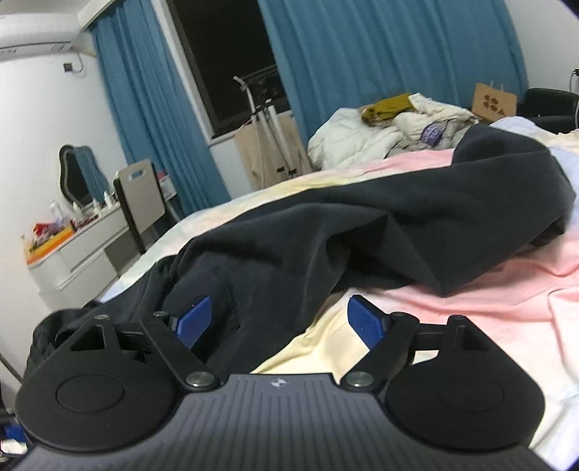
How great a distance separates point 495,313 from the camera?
213 mm

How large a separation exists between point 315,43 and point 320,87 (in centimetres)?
30.6

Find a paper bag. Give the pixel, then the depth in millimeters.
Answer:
[494,101], 1073 millimeters

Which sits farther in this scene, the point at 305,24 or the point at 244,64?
the point at 244,64

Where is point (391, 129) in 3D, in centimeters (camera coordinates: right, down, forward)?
(54.7, -51.8, 118.2)

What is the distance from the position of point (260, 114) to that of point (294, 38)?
592mm

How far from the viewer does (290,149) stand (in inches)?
63.50

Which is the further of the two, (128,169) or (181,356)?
(128,169)

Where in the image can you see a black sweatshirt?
[380, 232]

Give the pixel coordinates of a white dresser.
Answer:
(72, 254)

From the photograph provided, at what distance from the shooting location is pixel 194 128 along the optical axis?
184.7cm

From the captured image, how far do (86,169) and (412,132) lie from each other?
2046mm

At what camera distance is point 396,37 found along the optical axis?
1236mm

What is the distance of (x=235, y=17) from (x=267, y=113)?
903 millimetres

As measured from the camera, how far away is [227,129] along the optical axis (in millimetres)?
1916

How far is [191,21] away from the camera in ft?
4.959

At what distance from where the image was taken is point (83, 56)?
4.666 ft

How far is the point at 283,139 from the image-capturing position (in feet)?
4.879

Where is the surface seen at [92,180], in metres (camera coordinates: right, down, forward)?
(-1.349, -0.381, 1.553)

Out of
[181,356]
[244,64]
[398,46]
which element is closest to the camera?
[181,356]
